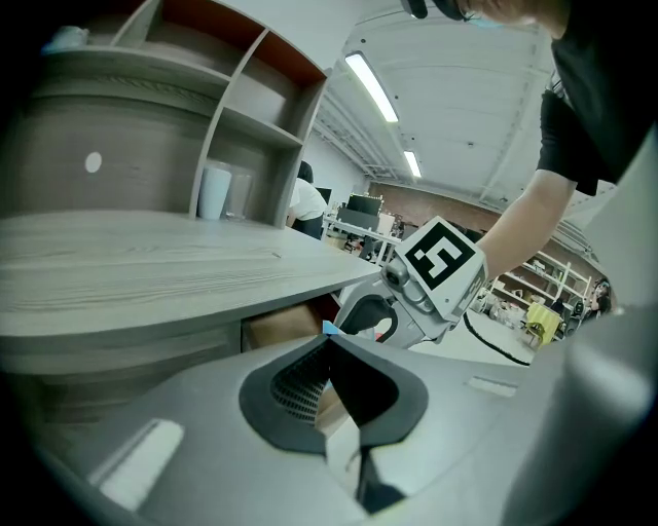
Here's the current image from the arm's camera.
Which is the more faraway one, the white cup at (217,192) or the drawer at (280,328)?

The white cup.

how far away is the surface at (301,252) from the camera in this shot
Give it in centimetres. No need to be exact.

28 cm.

I'd like the distance from the camera to the surface at (286,214). Give it in centimetres. No need to be exact.

48 cm.

Compute the norm of the vector from the drawer at (280,328) to the surface at (286,214). Give it in centimetres. No need to be exact.

35 cm.

How far does the camera sit from the surface at (354,354)? Give it in centimetres. No need to be exact.

7 cm.

Please report the distance between the lens and the surface at (276,202). Give it in centimetres. No need to be exact.

50 cm.

Does the surface at (286,287) appear closer to the camera than the surface at (390,228) in this picture? Answer yes or no.

Yes.

From where this photo was taken, how far away is the surface at (330,279)? Give it in centimetres. No need to be exact.

20 cm.

